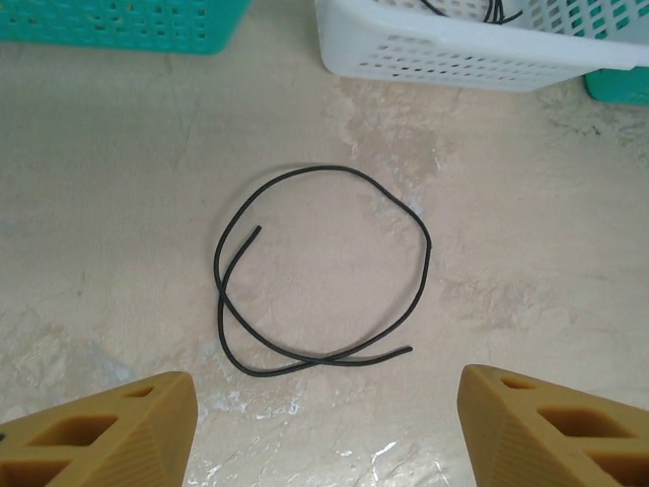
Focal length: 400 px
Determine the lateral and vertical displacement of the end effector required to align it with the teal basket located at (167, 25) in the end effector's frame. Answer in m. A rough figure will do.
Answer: left 0.09 metres; up 0.08 metres
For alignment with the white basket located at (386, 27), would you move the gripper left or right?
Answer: right
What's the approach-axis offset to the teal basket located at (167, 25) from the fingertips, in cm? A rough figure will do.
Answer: approximately 18 centimetres
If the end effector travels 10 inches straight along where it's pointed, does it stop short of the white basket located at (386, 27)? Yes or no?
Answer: no
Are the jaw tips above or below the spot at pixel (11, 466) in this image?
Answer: above
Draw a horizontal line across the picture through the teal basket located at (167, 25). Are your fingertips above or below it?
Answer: below
